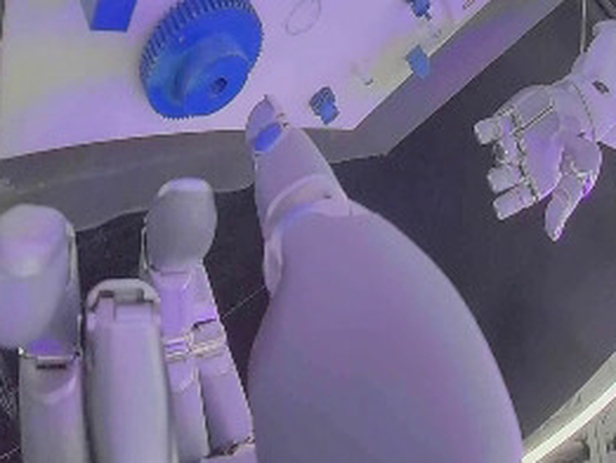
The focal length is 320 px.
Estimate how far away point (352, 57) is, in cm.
23.0
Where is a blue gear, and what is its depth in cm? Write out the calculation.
Position in the image: (204, 50)
Edges: (151, 104), (250, 5)
Size in the image = sqrt((250 - 151)^2 + (104 - 5)^2) = 140 px
True size: about 5.5 cm
Depth = focal length * true size / size in the image = 320 * 5.5 / 140 = 12.6 cm
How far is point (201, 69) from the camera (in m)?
0.12
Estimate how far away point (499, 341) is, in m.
0.91
